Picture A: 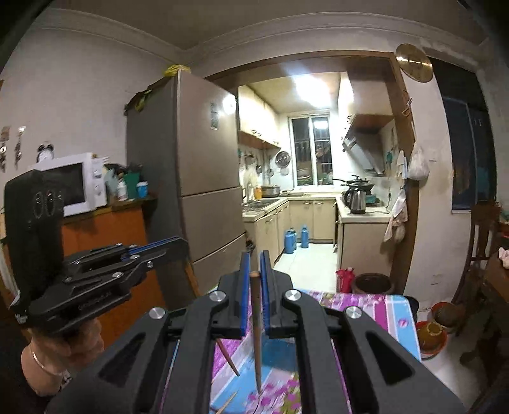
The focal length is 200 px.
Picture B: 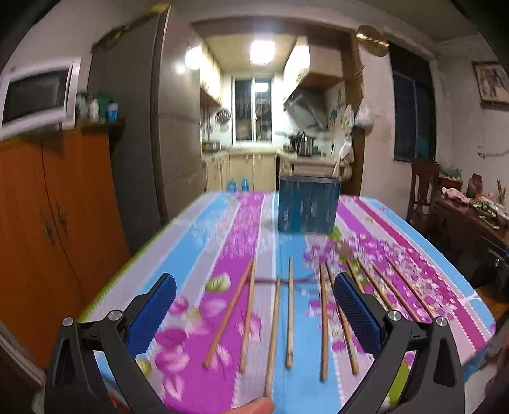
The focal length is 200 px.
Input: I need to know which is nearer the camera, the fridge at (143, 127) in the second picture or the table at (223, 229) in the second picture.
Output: table
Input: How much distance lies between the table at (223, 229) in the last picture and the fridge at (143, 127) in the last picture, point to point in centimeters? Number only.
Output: 70
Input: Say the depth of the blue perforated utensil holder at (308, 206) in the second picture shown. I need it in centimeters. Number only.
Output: 45
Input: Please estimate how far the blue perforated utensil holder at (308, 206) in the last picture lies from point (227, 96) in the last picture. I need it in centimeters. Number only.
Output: 355
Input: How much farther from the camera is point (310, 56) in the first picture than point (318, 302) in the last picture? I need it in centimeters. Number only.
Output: 83
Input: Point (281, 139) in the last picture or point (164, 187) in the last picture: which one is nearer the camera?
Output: point (164, 187) in the last picture
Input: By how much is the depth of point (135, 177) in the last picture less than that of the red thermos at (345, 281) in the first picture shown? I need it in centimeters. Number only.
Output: 67
